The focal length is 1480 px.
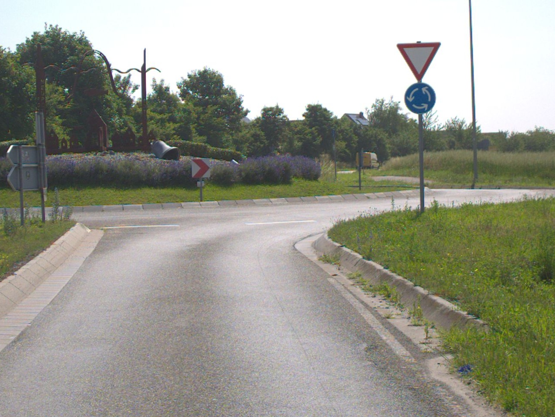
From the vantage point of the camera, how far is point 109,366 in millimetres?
9696

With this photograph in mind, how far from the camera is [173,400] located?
26.3ft

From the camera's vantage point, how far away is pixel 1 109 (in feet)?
257

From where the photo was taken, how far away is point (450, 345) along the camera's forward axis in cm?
1066

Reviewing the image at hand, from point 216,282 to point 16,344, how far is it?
6.38 m

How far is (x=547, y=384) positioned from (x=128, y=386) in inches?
92.6

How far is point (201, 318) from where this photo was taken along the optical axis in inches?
494

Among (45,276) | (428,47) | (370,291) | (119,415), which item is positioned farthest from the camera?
(428,47)

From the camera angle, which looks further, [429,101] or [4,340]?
[429,101]

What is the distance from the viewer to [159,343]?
1074 centimetres

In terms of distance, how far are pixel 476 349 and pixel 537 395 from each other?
6.33ft

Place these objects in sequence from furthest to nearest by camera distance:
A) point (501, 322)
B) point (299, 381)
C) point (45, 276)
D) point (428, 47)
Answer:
point (428, 47) → point (45, 276) → point (501, 322) → point (299, 381)

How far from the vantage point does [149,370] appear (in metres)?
9.30

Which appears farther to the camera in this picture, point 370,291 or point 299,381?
point 370,291

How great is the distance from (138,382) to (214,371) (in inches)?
33.4

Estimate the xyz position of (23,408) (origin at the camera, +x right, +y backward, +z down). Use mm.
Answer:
(-1349, -7836, 1049)

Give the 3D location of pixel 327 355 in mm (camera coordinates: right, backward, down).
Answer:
(350, -10413, 1020)

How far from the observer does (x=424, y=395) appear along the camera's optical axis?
827 cm

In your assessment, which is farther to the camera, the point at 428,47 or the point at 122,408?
the point at 428,47

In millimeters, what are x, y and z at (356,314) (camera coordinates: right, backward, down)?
(668, -12616, 896)

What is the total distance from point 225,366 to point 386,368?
103 centimetres

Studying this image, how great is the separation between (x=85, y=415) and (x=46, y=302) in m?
6.96

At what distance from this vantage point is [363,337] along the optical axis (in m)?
11.3
